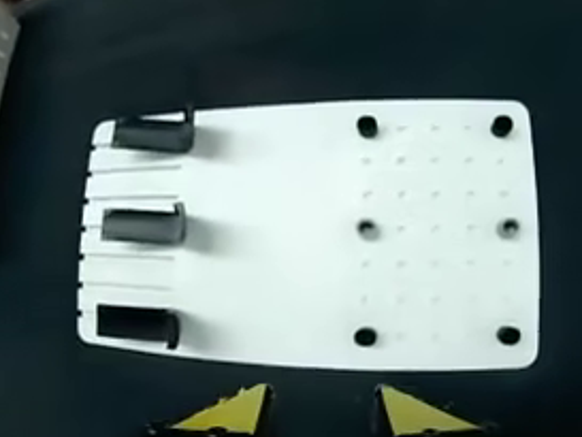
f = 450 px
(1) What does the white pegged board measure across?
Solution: About 15.8cm
